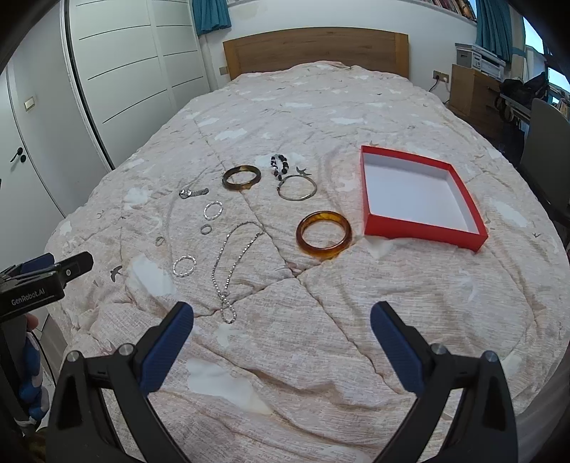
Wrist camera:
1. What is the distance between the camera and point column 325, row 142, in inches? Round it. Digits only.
19
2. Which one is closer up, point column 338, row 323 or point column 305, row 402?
point column 305, row 402
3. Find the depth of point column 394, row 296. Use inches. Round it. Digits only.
9
